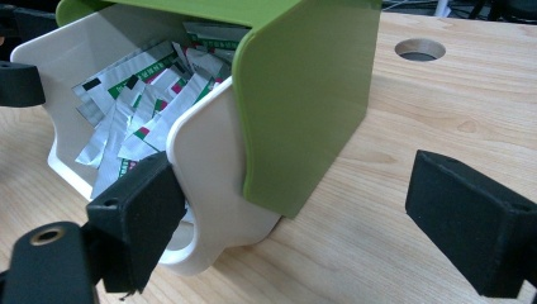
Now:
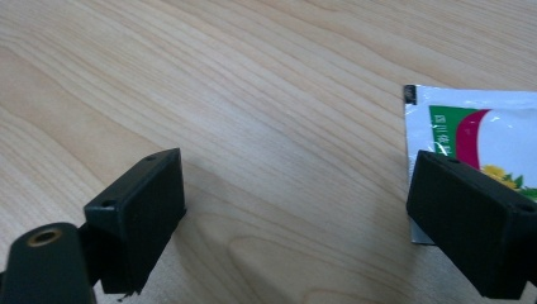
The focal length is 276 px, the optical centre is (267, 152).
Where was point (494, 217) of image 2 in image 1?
on the gripper
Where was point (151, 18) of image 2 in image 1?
[167, 287]
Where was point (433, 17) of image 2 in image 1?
[435, 274]
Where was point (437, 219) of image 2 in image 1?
on the gripper
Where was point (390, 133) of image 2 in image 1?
out of view
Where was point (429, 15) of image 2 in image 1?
[431, 272]
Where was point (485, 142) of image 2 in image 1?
out of view
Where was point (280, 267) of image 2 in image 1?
out of view
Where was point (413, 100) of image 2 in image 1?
out of view
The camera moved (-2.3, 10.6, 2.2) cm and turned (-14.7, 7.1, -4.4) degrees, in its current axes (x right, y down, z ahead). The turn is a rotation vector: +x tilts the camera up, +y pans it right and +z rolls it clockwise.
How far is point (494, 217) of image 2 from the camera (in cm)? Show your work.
Same point in image 1: it moves with the camera, so can't triangulate
Depth by eye: about 6.0 cm
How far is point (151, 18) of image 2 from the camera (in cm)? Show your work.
Same point in image 1: (167, 287)
Lens distortion: small
Without the rotation = (167, 287) rotated by (14.7, -7.1, 4.4) degrees = (129, 203)
Disparity in y = 203 - 18 = 185 px
Pixels from centre = 203 - 152 = 51 px
Depth = (focal length * move down - pixels from centre * move ahead) / disparity = (276 * 10.6 - 51 * 2.2) / 185 = (2925.6 - 112.2) / 185 = 2813.4 / 185 = 15.2 cm
